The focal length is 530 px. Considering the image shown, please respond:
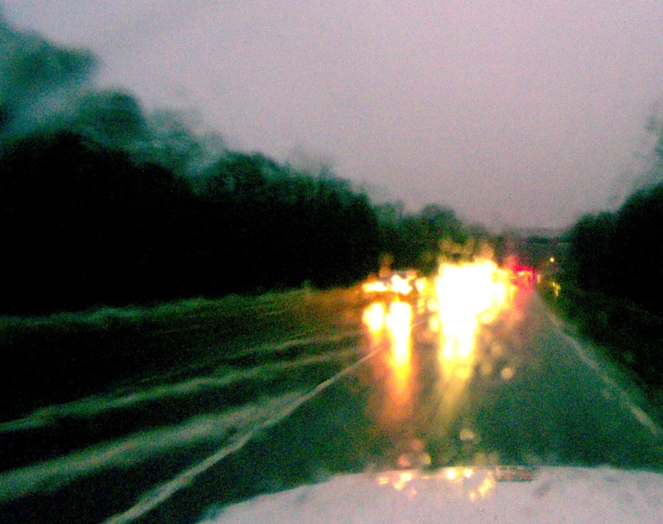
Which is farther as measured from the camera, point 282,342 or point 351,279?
point 351,279

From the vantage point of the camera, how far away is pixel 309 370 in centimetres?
922

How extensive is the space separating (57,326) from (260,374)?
15131 mm

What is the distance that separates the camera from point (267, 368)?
29.8 ft

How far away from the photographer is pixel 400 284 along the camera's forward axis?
27.9 m

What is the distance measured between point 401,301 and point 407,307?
1.57ft

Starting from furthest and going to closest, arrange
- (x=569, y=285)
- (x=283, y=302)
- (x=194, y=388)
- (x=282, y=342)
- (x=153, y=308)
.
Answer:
1. (x=283, y=302)
2. (x=153, y=308)
3. (x=569, y=285)
4. (x=282, y=342)
5. (x=194, y=388)

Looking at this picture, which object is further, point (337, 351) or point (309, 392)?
point (337, 351)

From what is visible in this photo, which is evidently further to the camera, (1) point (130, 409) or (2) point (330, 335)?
(2) point (330, 335)

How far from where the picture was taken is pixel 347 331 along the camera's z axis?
43.0 ft

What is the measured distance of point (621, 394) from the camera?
5.70 m

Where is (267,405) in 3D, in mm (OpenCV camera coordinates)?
(-677, 1631, 6581)

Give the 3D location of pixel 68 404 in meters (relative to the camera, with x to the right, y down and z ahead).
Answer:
(-2.95, 1.66, 7.45)

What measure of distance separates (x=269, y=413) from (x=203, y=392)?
1.86 meters

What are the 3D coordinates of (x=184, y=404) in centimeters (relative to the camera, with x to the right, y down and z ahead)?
(-170, 173, 735)

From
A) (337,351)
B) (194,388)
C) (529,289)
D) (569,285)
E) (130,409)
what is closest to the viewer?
(130,409)

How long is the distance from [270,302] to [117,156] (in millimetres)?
8664

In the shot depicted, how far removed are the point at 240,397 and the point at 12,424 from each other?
2.15 metres

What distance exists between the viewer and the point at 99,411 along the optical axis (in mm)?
7189

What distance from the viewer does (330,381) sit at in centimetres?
774

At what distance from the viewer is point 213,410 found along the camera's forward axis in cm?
671

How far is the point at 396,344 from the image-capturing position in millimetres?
11431

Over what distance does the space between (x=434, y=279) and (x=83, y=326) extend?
36.6 metres
